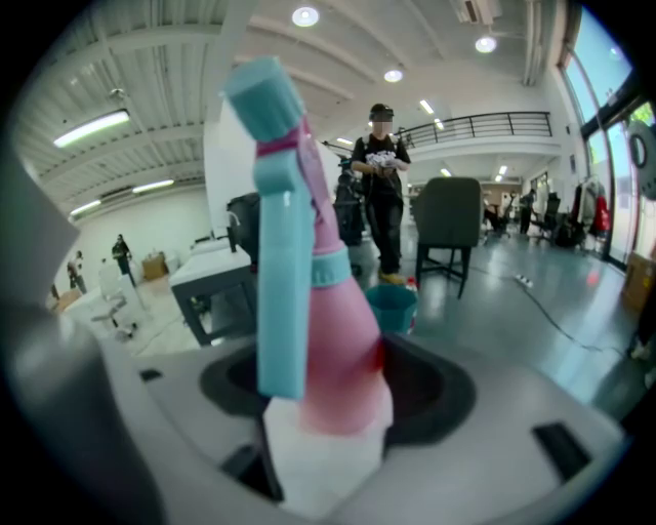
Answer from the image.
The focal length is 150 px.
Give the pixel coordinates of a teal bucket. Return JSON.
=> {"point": [395, 305]}
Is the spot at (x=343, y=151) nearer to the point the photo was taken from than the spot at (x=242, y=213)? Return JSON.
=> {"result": false}
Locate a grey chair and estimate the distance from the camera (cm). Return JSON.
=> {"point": [451, 226], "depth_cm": 74}
